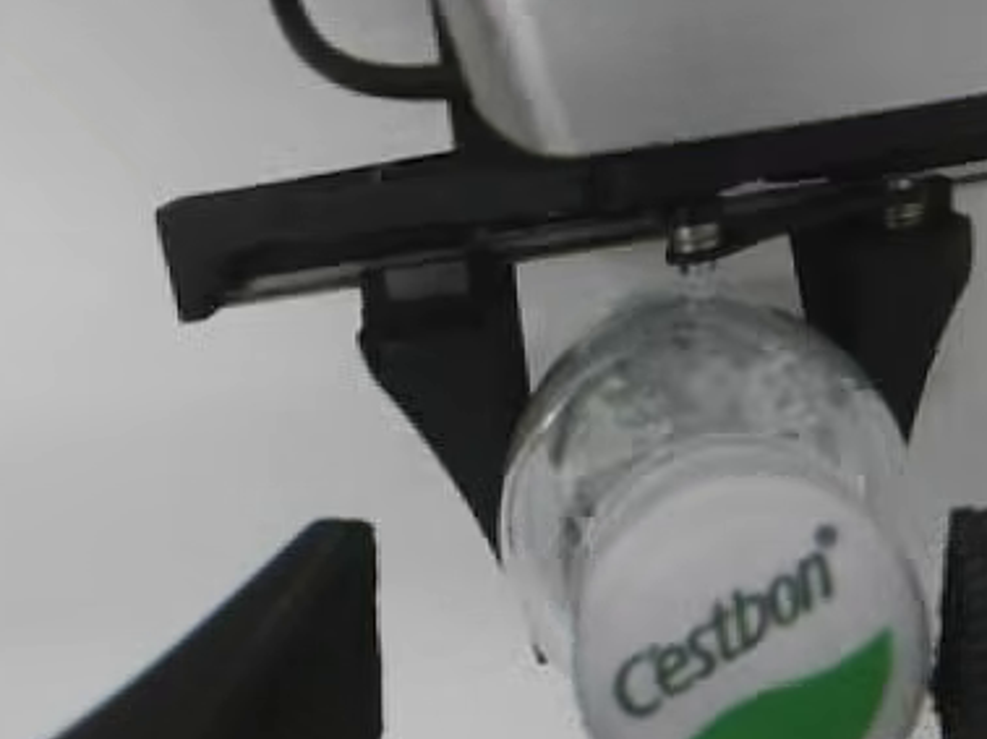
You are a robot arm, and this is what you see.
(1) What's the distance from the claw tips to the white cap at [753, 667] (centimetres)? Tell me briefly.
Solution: About 1.5 cm from the white cap at [753, 667].
